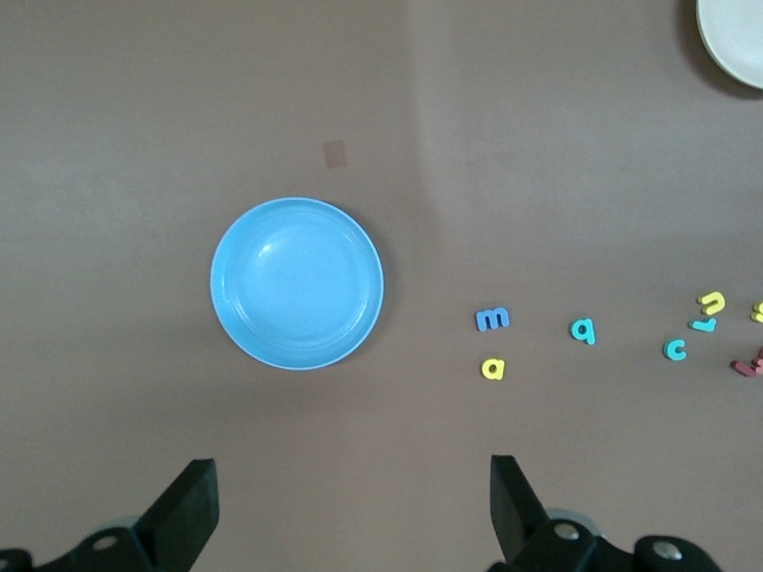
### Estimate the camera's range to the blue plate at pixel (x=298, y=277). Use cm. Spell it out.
Fifty-four centimetres.

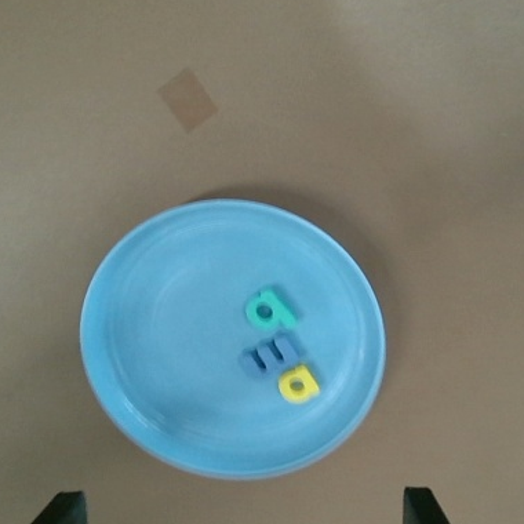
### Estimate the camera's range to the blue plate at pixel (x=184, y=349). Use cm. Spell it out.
Thirty-seven centimetres.

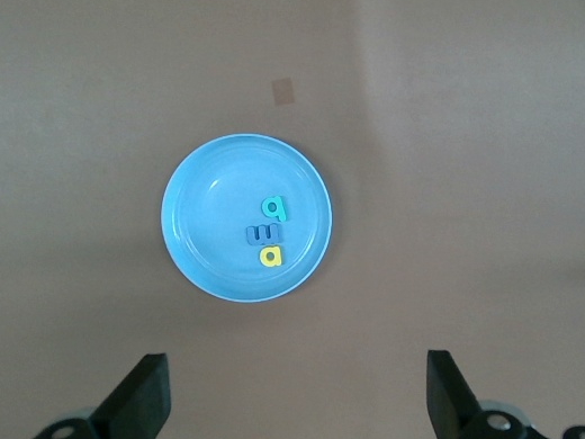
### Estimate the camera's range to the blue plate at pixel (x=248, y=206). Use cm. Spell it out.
Fifty-three centimetres.

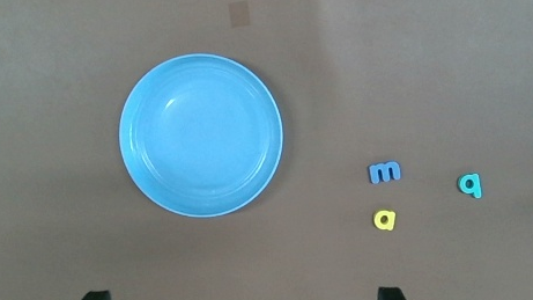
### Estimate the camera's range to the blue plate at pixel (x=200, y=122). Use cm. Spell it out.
Fifty-six centimetres.

